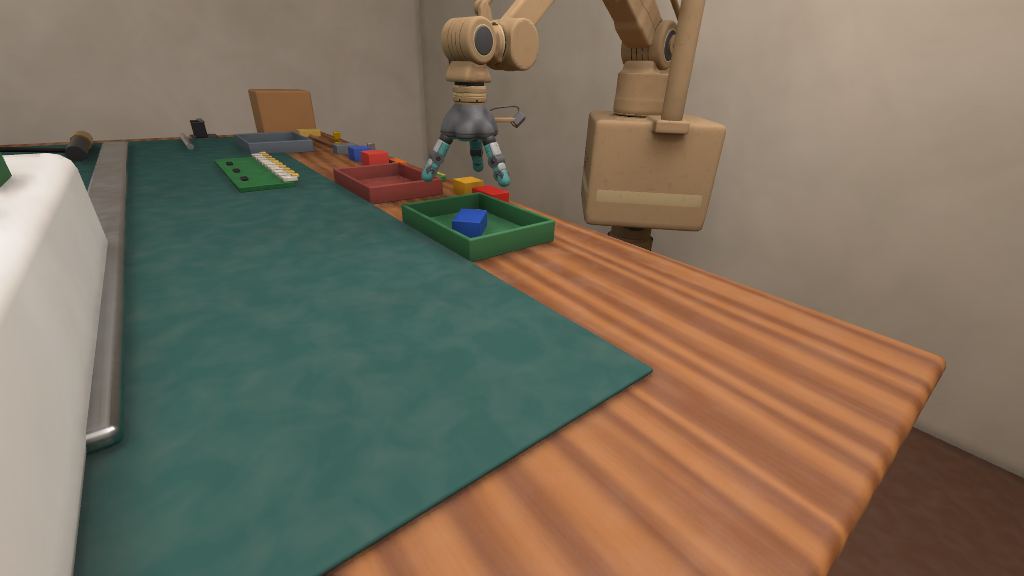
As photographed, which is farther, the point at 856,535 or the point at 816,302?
the point at 816,302

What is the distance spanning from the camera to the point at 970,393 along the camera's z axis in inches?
52.61

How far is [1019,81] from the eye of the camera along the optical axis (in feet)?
3.637

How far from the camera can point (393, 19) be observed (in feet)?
10.167

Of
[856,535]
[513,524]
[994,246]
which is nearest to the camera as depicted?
[513,524]

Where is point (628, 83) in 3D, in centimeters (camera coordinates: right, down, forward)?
(31.8, -55.8, 116.4)

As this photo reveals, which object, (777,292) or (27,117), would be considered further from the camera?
(27,117)

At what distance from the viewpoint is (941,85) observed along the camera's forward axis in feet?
3.995

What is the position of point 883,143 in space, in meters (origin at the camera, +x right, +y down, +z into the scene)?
(1.172, -0.456, 1.346)

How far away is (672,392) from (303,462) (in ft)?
1.158

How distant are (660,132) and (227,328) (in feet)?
3.267

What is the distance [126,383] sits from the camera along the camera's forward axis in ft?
1.382

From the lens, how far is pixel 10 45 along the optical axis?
6.829 feet

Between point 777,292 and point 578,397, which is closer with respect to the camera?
point 578,397

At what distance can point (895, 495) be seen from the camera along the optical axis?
122.2cm

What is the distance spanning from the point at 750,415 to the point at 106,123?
3347 millimetres

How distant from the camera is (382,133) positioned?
3.350 meters

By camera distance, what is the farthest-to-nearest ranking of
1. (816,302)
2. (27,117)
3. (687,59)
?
(27,117), (816,302), (687,59)

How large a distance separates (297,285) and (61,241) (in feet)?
0.792

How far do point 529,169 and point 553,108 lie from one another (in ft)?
1.339

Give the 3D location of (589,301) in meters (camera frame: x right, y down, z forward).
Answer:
(0.113, 0.020, 0.624)

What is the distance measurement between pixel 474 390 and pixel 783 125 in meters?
1.665

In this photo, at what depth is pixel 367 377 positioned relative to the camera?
1.447 feet
